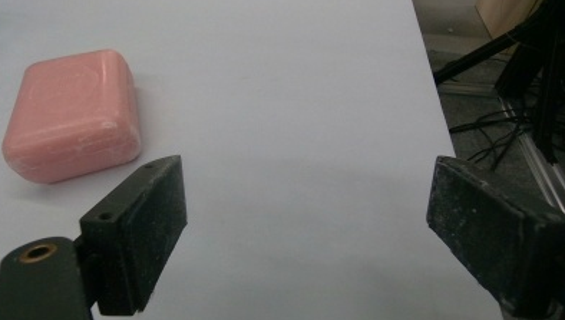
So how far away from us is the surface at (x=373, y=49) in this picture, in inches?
8.6 inches.
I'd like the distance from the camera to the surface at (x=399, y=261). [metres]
0.118 metres.
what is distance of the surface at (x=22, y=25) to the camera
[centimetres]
27.8 centimetres.
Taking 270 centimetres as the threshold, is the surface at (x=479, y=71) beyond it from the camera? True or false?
False.
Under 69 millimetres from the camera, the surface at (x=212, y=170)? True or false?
False.
